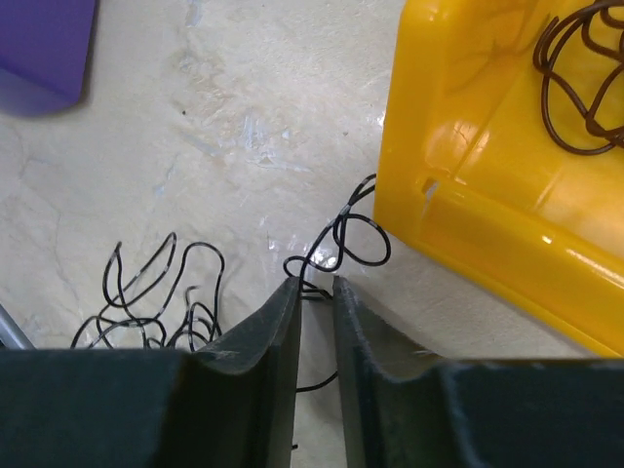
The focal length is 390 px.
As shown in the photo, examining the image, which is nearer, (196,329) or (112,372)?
(112,372)

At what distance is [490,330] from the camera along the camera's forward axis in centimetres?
13.2

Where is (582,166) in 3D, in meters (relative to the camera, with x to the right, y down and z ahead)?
(0.083, -0.023, 0.120)

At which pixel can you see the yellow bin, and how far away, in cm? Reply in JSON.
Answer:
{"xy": [488, 224], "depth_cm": 9.4}

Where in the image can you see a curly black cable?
(353, 234)

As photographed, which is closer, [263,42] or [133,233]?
[263,42]

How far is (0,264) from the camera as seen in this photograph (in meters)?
0.242

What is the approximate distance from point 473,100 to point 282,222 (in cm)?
8.8

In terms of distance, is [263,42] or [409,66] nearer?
[409,66]

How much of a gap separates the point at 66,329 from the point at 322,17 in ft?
0.700

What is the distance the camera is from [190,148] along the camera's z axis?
18.4cm

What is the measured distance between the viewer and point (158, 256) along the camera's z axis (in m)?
0.191

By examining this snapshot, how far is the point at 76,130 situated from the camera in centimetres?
21.7

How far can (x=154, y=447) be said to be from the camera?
0.116 ft

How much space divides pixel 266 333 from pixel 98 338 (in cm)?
16.3

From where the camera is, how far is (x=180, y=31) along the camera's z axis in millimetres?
188

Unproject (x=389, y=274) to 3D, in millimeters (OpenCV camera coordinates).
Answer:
(27, 13, 146)

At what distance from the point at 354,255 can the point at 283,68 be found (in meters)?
0.087

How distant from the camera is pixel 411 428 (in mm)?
52
